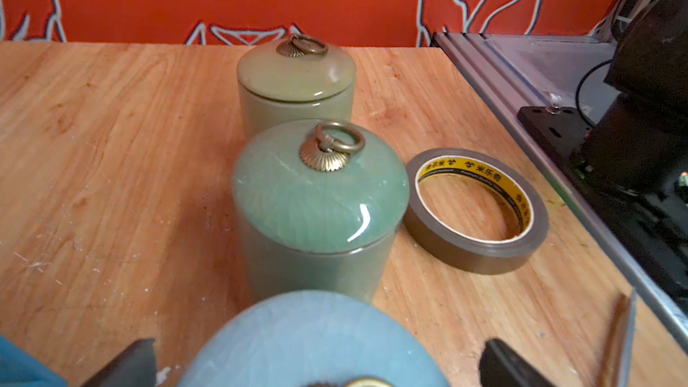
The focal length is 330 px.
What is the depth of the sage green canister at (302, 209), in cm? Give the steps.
True size ~ 7.0 cm
Opposite edges: (236, 208), (404, 211)
Size in the image = sqrt((404 - 236)**2 + (211 - 208)**2) = 168 px
Depth = focal length * true size / size in the image = 330 * 7.0 / 168 = 13.8 cm
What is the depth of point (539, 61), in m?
0.452
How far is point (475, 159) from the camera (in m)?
0.264
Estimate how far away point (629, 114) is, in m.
0.240
